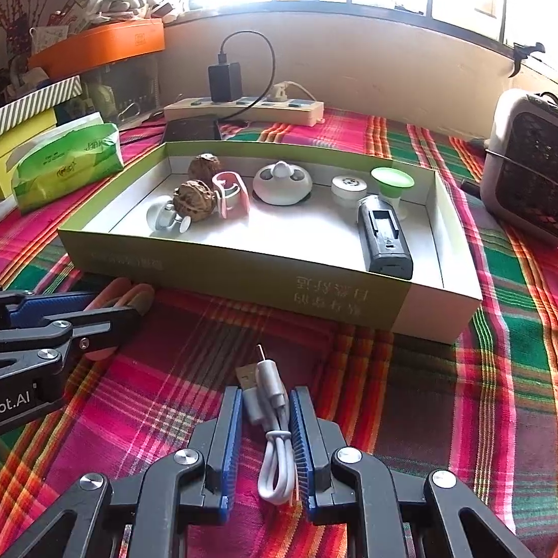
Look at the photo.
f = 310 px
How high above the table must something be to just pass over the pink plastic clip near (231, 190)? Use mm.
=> 19
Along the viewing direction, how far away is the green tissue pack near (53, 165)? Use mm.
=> 256
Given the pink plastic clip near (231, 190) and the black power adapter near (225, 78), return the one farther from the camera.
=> black power adapter
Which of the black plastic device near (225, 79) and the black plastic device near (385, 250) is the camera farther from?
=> black plastic device near (225, 79)
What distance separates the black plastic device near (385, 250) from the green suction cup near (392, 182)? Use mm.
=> 70
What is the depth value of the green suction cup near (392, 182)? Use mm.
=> 190
